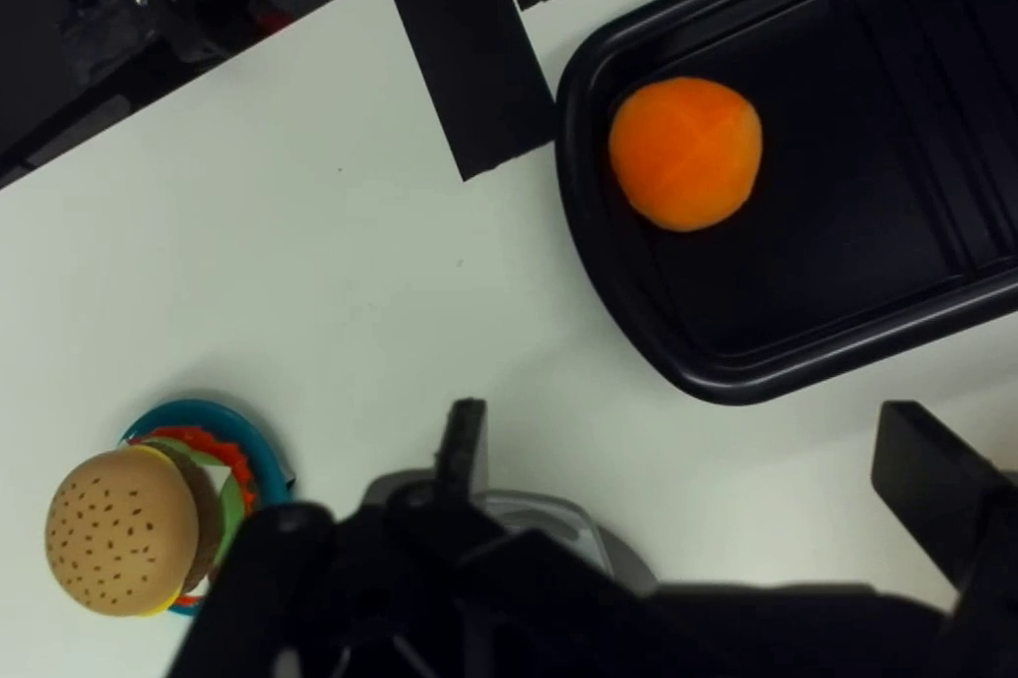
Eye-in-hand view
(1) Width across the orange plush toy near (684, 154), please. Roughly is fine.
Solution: 54 mm
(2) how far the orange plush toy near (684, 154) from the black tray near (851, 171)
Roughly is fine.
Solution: 75 mm
